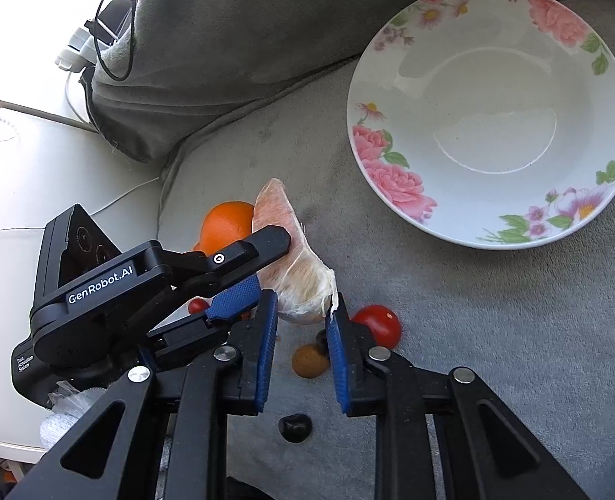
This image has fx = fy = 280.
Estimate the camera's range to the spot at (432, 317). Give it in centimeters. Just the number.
14.6
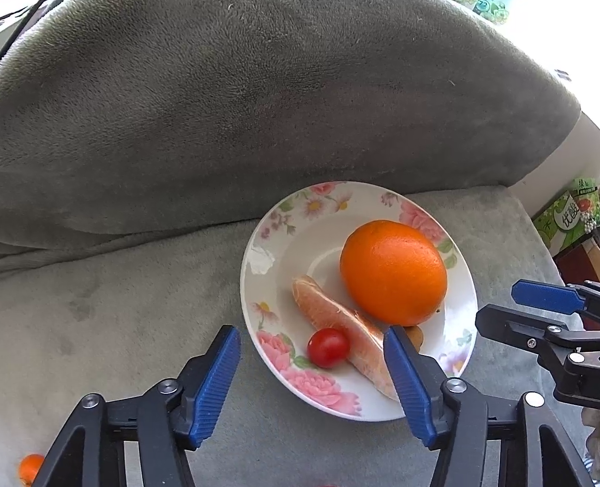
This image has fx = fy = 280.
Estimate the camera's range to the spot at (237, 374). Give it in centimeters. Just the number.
16.6
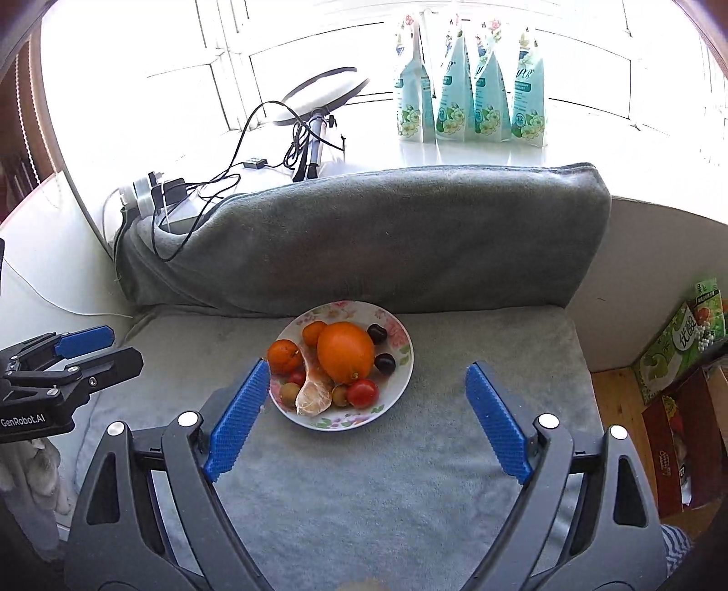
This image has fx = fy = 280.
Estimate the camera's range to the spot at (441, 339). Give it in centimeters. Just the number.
34.7
